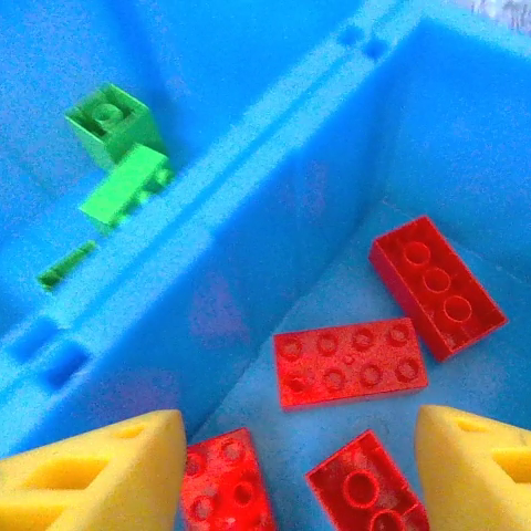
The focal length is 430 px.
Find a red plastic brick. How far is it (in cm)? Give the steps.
Position in the image: (425, 276)
Endpoints: (396, 229), (473, 342)
Size in pixels = √((473 − 396)² + (342 − 229)²) = 137 px
Actual size ≈ 6.3 cm
Depth = focal length × actual size ÷ size in pixels = 430 × 6.3 ÷ 137 = 19.8 cm
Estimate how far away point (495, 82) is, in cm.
15.5
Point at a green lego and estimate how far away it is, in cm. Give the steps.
Position in the image: (143, 174)
Endpoints: (97, 224), (160, 154)
Size in pixels = √((160 − 97)² + (224 − 154)²) = 94 px
Actual size ≈ 4.8 cm
Depth = focal length × actual size ÷ size in pixels = 430 × 4.8 ÷ 94 = 22.0 cm
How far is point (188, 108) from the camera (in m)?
0.280
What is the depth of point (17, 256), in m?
0.236
